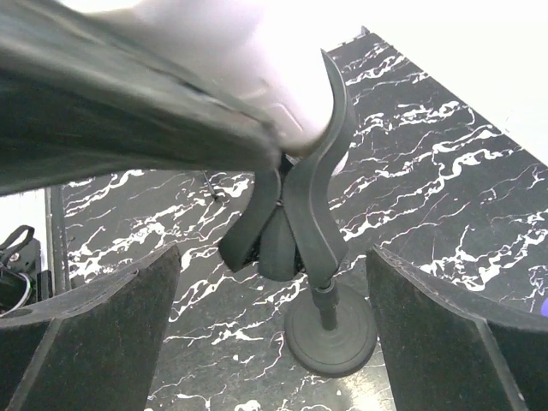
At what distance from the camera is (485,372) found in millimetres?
65

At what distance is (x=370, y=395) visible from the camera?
363 millimetres

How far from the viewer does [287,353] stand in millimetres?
400

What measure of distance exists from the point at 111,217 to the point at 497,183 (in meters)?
0.60

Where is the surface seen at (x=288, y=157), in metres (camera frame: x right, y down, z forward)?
(0.005, -0.019, 0.127)

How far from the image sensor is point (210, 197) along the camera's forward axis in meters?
0.55

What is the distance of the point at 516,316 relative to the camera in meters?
0.07

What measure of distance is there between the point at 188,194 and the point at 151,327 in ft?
1.50

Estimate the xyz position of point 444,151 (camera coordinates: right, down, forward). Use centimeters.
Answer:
(26.6, -8.9, 52.0)

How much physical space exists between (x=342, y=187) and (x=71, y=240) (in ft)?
1.47

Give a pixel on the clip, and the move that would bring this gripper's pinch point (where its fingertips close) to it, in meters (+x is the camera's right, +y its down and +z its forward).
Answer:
[300,201], offset (0.011, -0.023, -0.019)

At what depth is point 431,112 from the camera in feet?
1.86

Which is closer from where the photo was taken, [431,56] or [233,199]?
[233,199]

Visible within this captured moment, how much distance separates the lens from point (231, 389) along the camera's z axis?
0.39 meters

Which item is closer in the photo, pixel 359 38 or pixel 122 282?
pixel 122 282

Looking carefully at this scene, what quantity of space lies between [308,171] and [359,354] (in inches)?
12.90

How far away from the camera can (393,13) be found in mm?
646

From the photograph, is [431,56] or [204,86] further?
[431,56]
